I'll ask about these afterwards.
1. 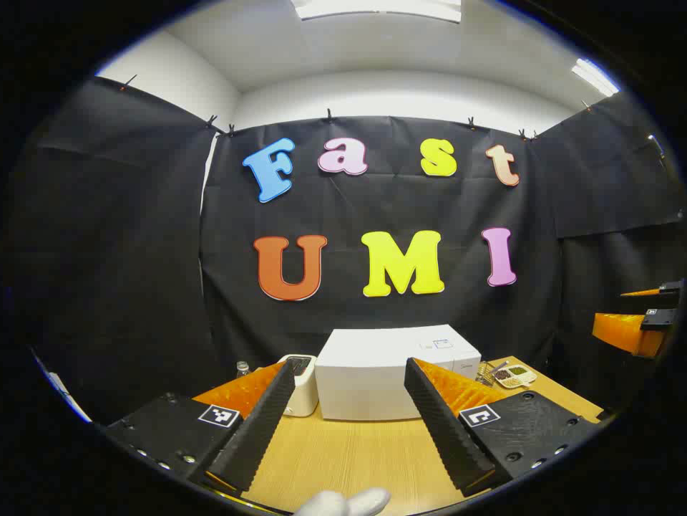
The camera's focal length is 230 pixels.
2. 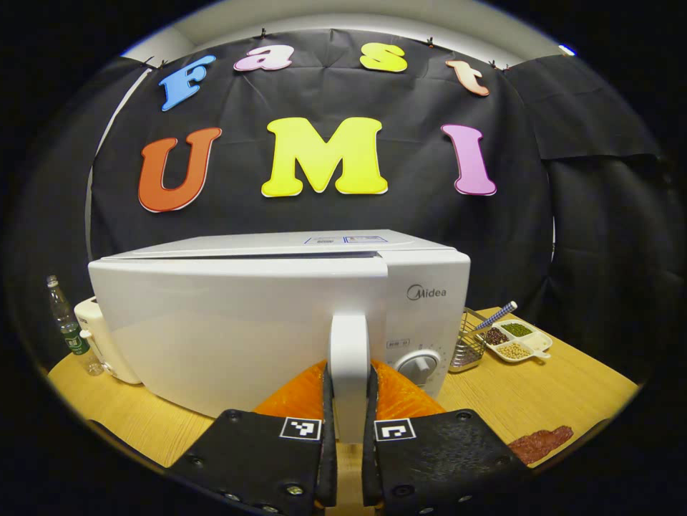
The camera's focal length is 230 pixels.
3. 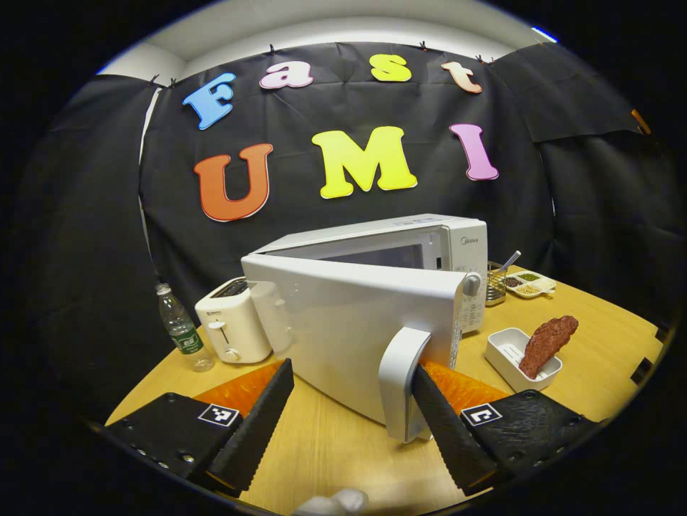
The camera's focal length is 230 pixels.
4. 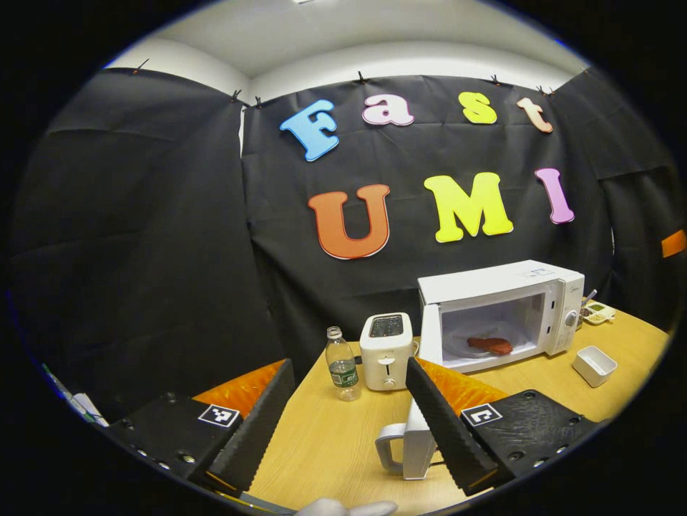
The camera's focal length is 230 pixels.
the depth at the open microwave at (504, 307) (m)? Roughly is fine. 0.55 meters
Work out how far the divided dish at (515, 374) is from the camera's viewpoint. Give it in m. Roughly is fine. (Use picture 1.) 0.52 meters
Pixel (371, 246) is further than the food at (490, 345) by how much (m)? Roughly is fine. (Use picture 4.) 0.38 meters
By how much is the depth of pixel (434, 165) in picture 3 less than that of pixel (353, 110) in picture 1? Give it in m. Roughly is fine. 0.24 meters
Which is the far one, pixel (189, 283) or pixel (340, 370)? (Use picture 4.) pixel (189, 283)
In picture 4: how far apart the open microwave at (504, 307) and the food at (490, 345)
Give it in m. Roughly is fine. 0.17 meters
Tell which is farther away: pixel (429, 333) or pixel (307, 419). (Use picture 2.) pixel (429, 333)
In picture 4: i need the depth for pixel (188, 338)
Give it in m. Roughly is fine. 0.55 meters
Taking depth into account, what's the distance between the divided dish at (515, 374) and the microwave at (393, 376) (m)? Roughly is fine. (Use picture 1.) 0.52 meters
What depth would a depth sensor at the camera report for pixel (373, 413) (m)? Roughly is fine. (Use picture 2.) 0.08 meters
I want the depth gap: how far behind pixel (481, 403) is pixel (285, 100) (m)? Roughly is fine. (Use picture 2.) 0.33 meters
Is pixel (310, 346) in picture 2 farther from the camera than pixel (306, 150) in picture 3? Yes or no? no
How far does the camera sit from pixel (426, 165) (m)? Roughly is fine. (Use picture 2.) 0.60 meters
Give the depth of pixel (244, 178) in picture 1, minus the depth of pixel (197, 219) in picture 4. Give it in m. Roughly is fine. 0.29 meters
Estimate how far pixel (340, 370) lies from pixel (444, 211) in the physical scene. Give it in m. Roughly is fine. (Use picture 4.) 0.71 meters
